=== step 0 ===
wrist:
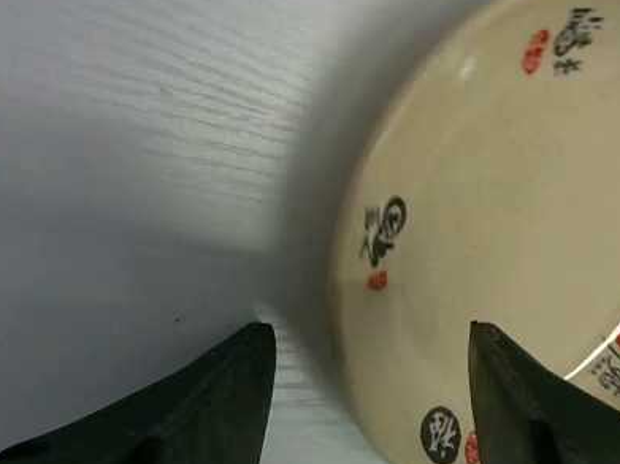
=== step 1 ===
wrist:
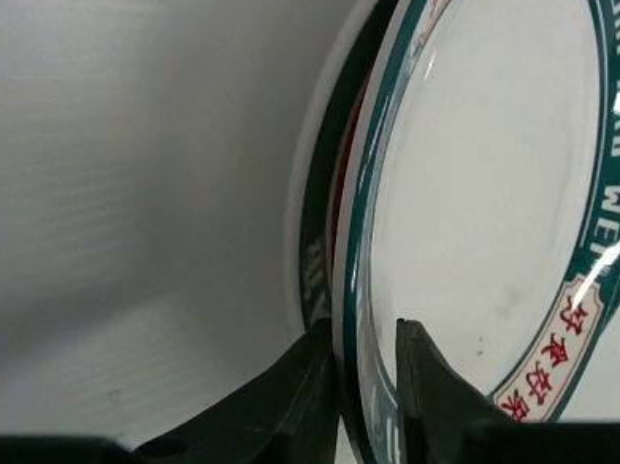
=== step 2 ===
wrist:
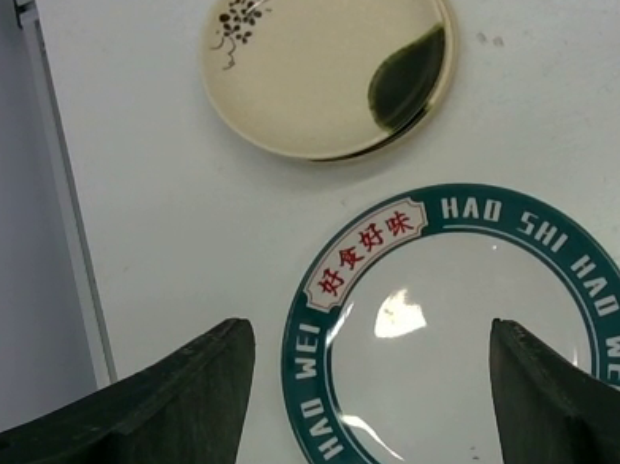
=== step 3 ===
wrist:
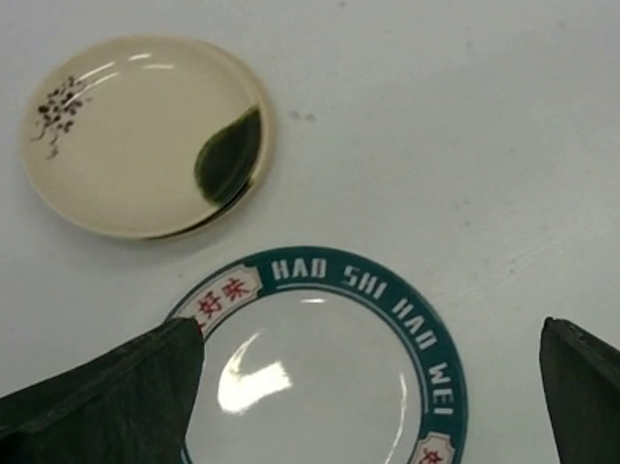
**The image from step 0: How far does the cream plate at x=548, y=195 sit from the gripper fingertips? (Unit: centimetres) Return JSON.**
{"answer_cm": 6.8}

